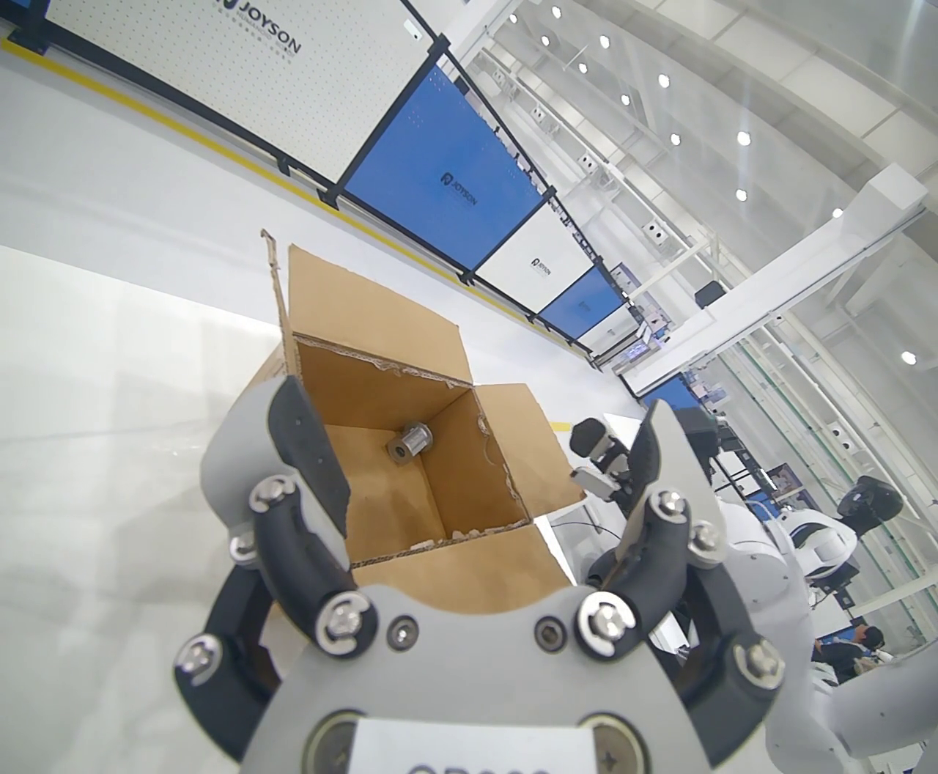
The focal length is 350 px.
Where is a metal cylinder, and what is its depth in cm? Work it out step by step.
Pixel: (415, 439)
Opposite edges: (390, 455), (429, 428)
Span in the image = √((429 − 390)² + (455 − 428)²) = 47 px
True span ≈ 7.5 cm
Depth = focal length × true span ÷ span in the image = 350 × 7.5 ÷ 47 = 55.9 cm
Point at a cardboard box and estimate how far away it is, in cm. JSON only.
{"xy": [379, 363], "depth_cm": 44.7}
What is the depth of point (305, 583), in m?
0.066
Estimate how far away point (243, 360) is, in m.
0.476
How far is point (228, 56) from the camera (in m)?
1.493
